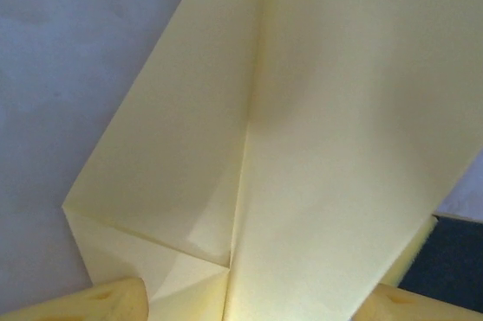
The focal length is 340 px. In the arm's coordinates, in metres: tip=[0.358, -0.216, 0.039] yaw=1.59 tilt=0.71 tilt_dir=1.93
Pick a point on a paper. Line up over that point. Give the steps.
Paper: pixel (303, 31)
Spot straight below the gripper: (217, 273)
Offset right in the image ≈ 0.024 m
Offset up in the image ≈ 0.072 m
Image right, in the arm's axes = (cos(yaw), sin(yaw)) = (cos(1.59), sin(1.59)) = (-0.019, 1.000)
Image up, in the arm's axes = (-sin(yaw), cos(yaw)) = (-1.000, -0.019)
Move = offset right × image right + offset up × image up = 0.024 × (-0.019, 1.000) + 0.072 × (-1.000, -0.019) = (-0.072, 0.023) m
Target = tip + move = (0.358, -0.216) + (-0.072, 0.023) = (0.286, -0.193) m
Length of the move = √((-0.072)² + 0.023²) = 0.076 m
Lined up to begin with (within 0.02 m)? 0.076 ≥ 0.02, so no
